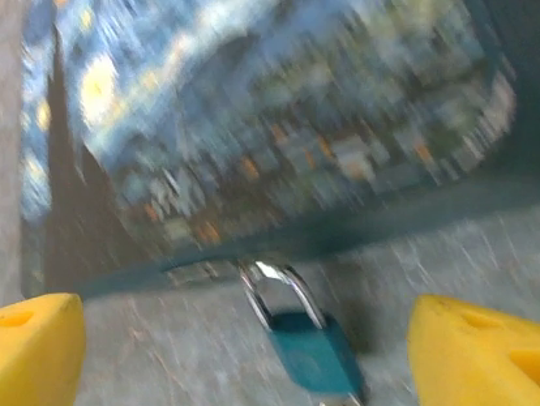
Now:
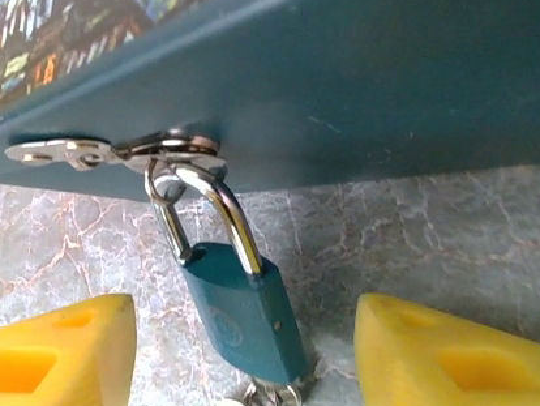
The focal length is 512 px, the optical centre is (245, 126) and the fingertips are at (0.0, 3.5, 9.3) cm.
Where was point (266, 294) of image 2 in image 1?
[332, 337]
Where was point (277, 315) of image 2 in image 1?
[340, 348]
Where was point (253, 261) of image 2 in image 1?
[320, 318]
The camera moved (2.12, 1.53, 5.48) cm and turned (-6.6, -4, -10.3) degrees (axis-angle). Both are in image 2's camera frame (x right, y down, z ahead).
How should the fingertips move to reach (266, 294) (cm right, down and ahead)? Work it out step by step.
In image 1: (332, 337)
Lens distortion: small
Corrected for the turn = (332, 337) rotated by (6.6, 4, 10.3) degrees = (332, 288)
Parallax in x = 332 - 266 = 66 px
Pixels from centre = 332 - 245 = 87 px
Depth = (focal length · move right - pixels from centre · move ahead) / parallax = (512 · 2.12 - 87 · 5.48) / 66 = (1085.44 - 476.76) / 66 = 608.68 / 66 = 9.2 cm
Right of the camera = (x - centre x) · depth / focal length = (266 - 245) · 9.2 / 512 = 0.4 cm
Down from the camera = (y - centre y) · depth / focal length = (294 - 126) · 9.2 / 512 = 3.0 cm
From the fingertips = (right, down, depth) - fingertips = (0.4, 3.0, 9.2) - (0.0, 3.5, 9.3) = (0.4, -0.5, -0.1) cm
Would closing now pinch that exact spot? yes
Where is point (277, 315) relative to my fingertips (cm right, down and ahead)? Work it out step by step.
In image 1: (340, 348)
Lens distortion: small
Corrected for the turn = (340, 348) rotated by (6.6, 4, 10.3) degrees = (337, 299)
Parallax in x = 337 - 277 = 60 px
Pixels from centre = 337 - 245 = 92 px
Depth = (focal length · move right - pixels from centre · move ahead) / parallax = (512 · 2.12 - 92 · 5.48) / 60 = (1085.44 - 504.16) / 60 = 581.28 / 60 = 9.7 cm
Right of the camera = (x - centre x) · depth / focal length = (277 - 245) · 9.7 / 512 = 0.6 cm
Down from the camera = (y - centre y) · depth / focal length = (315 - 126) · 9.7 / 512 = 3.6 cm
From the fingertips = (right, down, depth) - fingertips = (0.6, 3.6, 9.7) - (0.0, 3.5, 9.3) = (0.6, 0.1, 0.4) cm
Would closing now pinch that exact spot? yes
